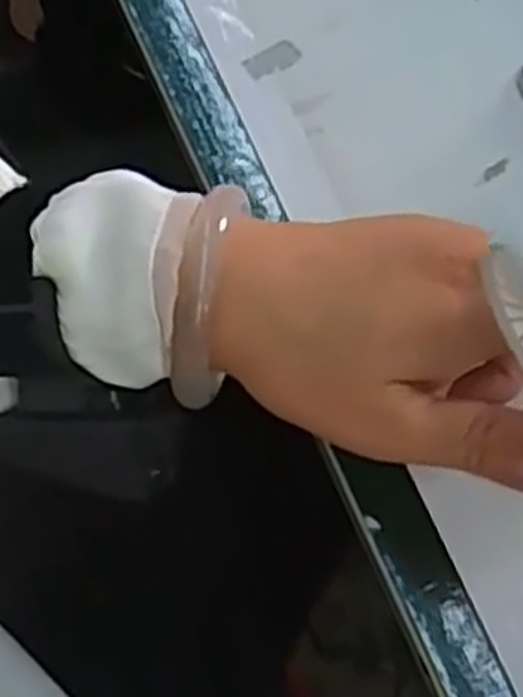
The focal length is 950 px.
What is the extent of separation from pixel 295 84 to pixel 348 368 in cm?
17.5

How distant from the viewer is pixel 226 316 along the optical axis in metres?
0.276

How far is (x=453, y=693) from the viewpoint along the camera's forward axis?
30.2cm

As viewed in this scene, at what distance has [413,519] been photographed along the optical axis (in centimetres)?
37.1

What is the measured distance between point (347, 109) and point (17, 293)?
164 mm

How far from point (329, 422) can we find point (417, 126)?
16.5 centimetres

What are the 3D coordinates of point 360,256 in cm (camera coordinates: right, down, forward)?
(2.9, -2.6, 27.5)

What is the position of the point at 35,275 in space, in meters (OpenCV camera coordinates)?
(-0.068, -0.022, 0.292)

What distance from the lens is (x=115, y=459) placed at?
0.317 metres

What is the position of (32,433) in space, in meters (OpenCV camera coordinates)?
(-0.077, 0.029, 0.330)

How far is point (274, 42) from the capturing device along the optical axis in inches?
15.86

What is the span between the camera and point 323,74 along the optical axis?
396 mm

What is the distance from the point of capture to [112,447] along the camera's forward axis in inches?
12.40

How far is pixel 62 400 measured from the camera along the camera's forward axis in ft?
1.055

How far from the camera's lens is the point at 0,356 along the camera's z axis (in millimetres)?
307

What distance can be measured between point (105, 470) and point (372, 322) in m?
0.110
